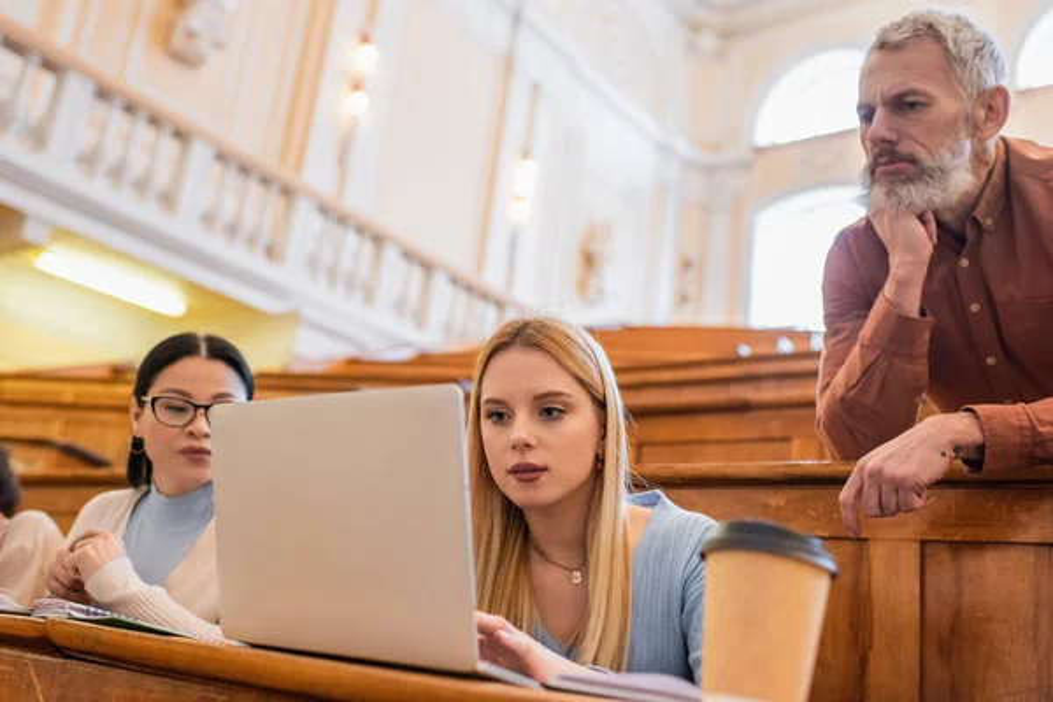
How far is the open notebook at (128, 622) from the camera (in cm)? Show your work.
Endpoints: (29, 612), (225, 640)
True span ~ 15.8 cm
Span in pixels = sqrt((225 - 29)**2 + (640 - 612)**2) = 198 px
Focal length ~ 1040 px
Distance from the camera = focal length * true span / span in pixels = 1040 * 15.8 / 198 = 83.0 cm
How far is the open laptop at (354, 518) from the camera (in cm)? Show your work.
Endpoints: (213, 409), (537, 684)
True span ~ 27.6 cm
Span in pixels = sqrt((537 - 213)**2 + (684 - 409)**2) = 425 px
Distance from the camera = focal length * true span / span in pixels = 1040 * 27.6 / 425 = 67.5 cm
